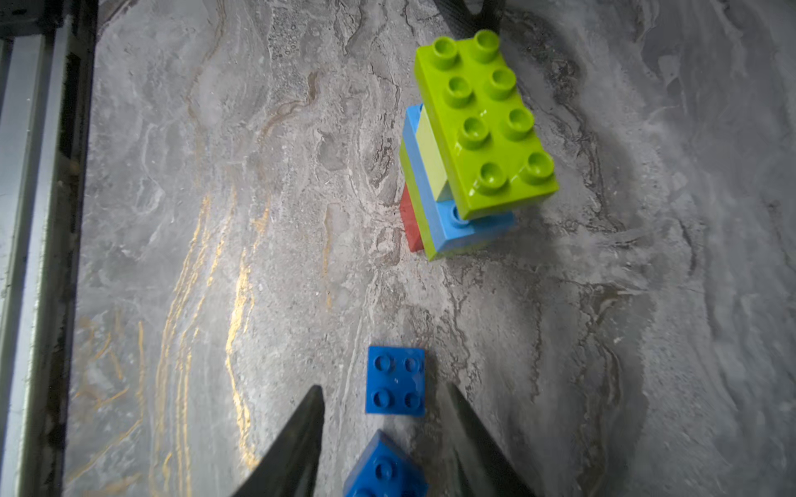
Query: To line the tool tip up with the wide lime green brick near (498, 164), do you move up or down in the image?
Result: up
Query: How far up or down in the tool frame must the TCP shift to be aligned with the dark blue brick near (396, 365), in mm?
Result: down: 37 millimeters
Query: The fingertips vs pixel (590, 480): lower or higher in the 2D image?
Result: higher
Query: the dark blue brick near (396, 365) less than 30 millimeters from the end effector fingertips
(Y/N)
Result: N
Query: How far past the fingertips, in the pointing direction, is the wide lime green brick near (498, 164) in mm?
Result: 28 millimeters
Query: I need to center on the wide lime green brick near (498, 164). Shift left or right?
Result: right
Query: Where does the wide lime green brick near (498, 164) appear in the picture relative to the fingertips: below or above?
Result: above
